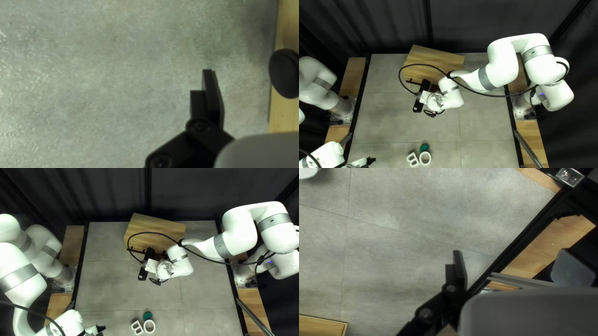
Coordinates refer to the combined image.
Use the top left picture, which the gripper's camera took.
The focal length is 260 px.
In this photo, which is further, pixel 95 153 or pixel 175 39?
pixel 95 153

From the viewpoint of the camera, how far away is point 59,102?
6.71 inches

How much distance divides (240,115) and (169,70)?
8.1 centimetres

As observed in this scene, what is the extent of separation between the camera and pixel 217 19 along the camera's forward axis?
0.174 metres

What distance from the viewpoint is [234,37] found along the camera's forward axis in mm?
183

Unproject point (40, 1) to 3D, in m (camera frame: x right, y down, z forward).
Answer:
(-0.058, -0.044, 0.145)

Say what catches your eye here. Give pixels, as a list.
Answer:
- black knob (288, 74)

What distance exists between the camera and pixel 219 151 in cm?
9.2

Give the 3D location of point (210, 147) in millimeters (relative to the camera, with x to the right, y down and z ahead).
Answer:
(23, 24, 96)

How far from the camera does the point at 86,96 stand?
174 mm

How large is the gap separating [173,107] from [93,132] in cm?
5.9

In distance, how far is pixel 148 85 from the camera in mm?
181

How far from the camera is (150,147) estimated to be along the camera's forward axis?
0.203 m

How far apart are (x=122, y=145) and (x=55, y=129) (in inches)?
1.84

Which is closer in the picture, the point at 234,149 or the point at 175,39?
the point at 234,149

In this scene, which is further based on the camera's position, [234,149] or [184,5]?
[184,5]

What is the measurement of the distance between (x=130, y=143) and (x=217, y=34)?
0.332ft

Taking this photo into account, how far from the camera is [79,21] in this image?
0.154 meters
